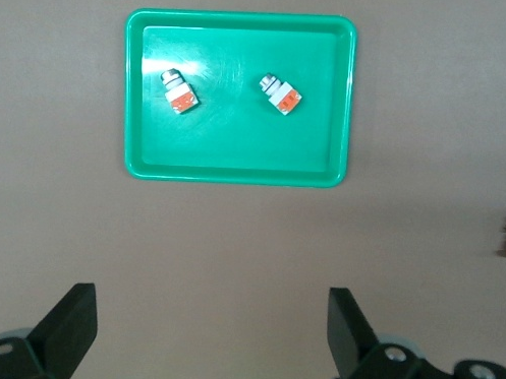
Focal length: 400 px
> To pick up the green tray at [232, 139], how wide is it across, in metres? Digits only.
0.336
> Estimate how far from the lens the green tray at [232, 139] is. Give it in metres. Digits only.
0.619
